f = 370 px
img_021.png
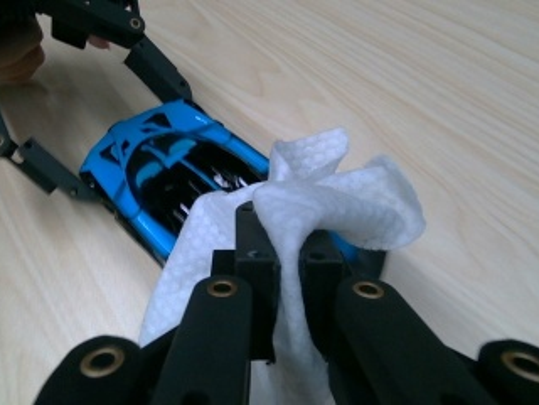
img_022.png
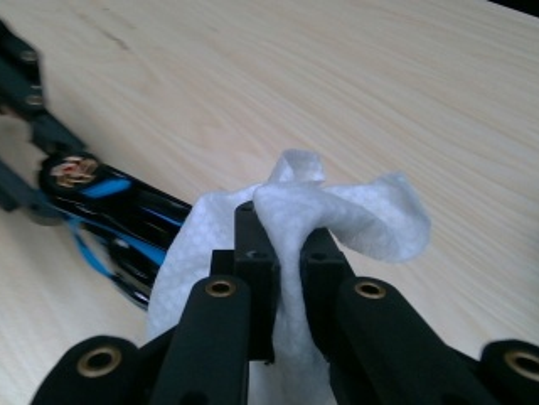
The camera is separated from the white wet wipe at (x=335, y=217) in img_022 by 97 mm.
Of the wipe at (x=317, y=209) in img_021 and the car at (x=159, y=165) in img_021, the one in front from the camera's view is the wipe.
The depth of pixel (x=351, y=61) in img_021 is 231 mm.
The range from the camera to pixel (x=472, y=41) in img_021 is 235 mm.
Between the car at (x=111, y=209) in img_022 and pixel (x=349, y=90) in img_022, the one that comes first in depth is the car at (x=111, y=209) in img_022.
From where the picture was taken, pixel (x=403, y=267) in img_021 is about 156 mm away.
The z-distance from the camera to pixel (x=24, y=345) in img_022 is 160 mm.
